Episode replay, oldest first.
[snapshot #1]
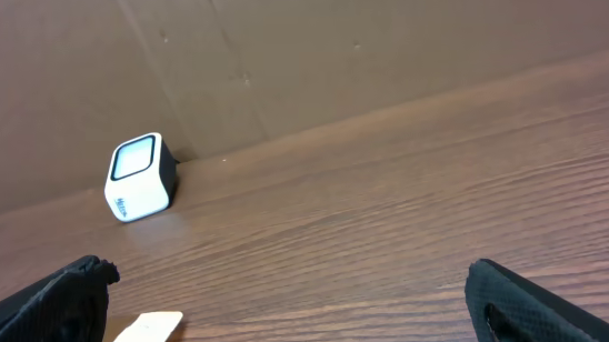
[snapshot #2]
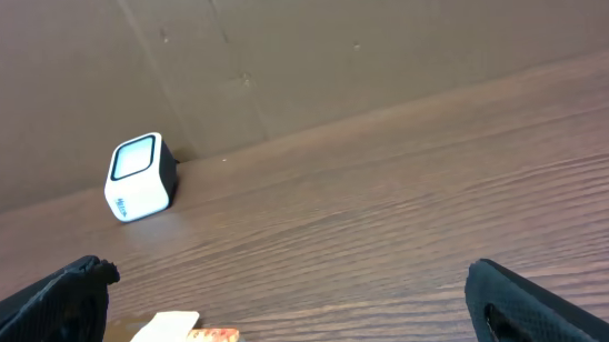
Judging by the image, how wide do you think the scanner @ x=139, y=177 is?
about 12.1 centimeters
